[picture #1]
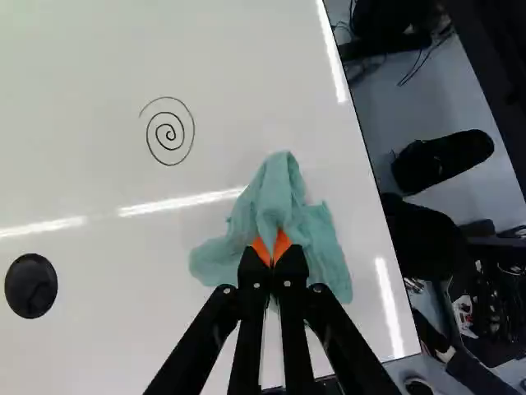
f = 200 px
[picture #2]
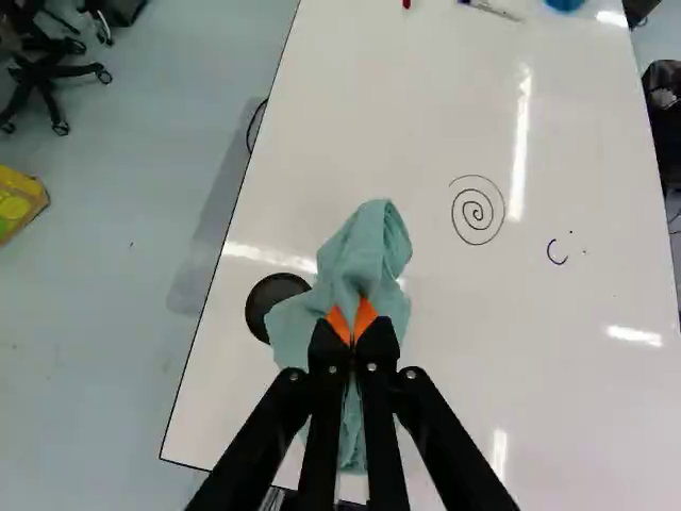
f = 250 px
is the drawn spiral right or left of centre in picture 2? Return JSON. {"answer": "right"}
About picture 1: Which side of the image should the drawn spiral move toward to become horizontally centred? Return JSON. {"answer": "right"}
